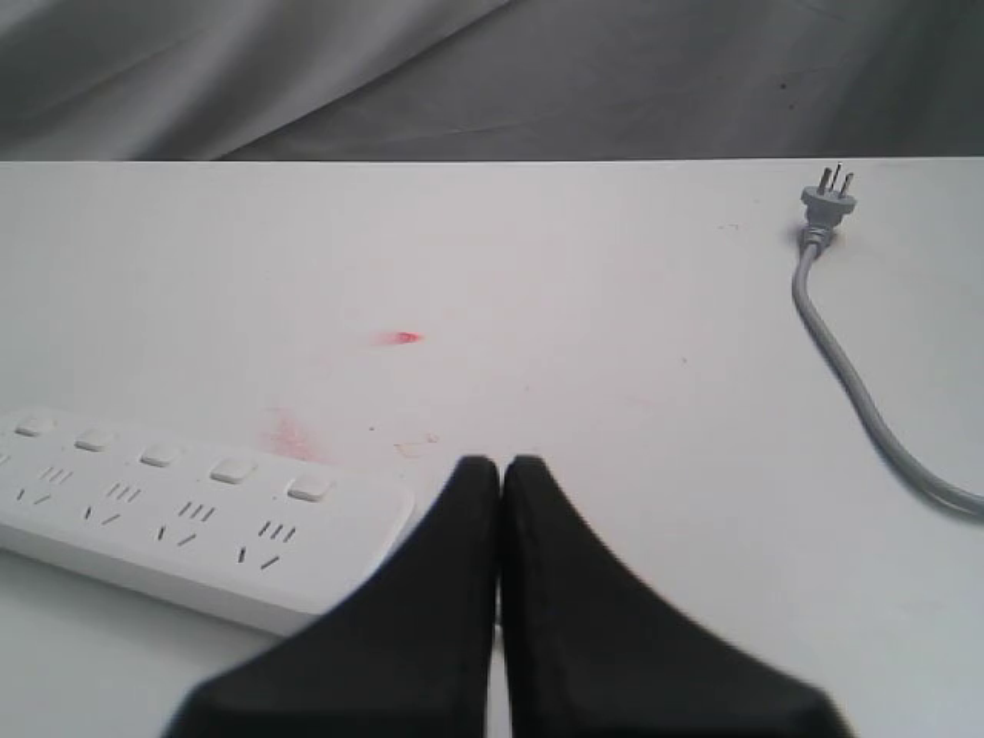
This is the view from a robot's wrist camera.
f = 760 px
What lateral offset separates the faint pink stain @ (288, 438) from the gripper's fingertips?
[A] 4 in to the left
[B] 4 in to the right

[A] 4 in to the left

How far ahead, along the approach direction, is the faint pink stain @ (288, 438) from the gripper fingers?
[A] 10 in
[B] 5 in
[C] 4 in
[D] 7 in

[A] 10 in

Which direction and how far sideways to align the fingertips with the power strip?
[A] 4 in to the left
[B] 4 in to the right

[A] 4 in to the left

How far is the power strip in front of your fingers, counting only the gripper's forward direction?
[A] 12 in
[B] 6 in

[B] 6 in

